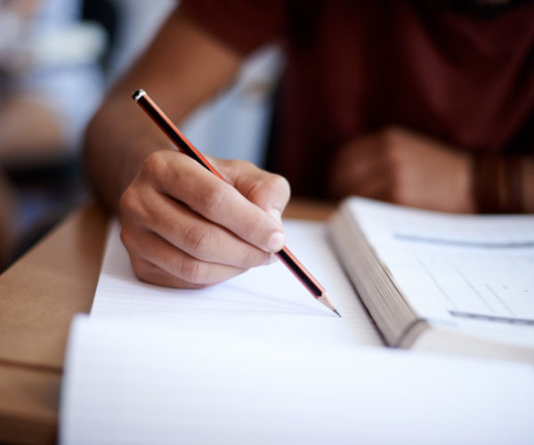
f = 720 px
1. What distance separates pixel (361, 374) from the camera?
12.2 inches.
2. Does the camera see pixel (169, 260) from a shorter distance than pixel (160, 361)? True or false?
False.
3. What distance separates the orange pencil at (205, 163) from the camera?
15.1 inches.
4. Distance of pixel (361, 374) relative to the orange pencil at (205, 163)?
5.6 inches.
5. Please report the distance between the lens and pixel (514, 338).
13.2 inches.
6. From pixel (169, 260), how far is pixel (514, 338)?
6.9 inches.
